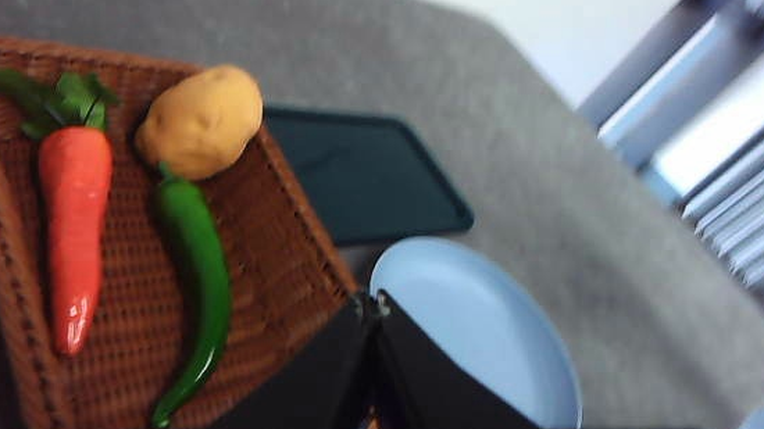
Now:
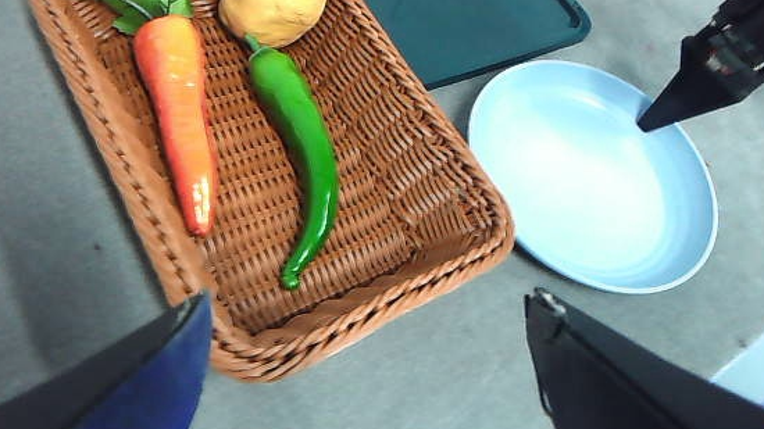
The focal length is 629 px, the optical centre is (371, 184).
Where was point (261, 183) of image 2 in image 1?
[145, 311]
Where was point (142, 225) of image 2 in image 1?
[11, 328]
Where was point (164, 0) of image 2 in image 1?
[83, 114]
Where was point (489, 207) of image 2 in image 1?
hidden
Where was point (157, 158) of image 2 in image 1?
[35, 266]
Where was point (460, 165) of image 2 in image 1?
hidden
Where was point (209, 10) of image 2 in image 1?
[123, 134]
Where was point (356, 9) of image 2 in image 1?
[273, 158]
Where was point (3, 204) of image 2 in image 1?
out of view
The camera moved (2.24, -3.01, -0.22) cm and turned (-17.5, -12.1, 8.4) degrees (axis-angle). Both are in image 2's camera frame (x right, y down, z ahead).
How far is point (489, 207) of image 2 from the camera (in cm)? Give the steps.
Match in image 1: hidden, so can't triangulate
Depth ~ 37.5 cm
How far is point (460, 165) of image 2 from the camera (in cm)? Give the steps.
Match in image 1: hidden, so can't triangulate
Depth ~ 38.5 cm
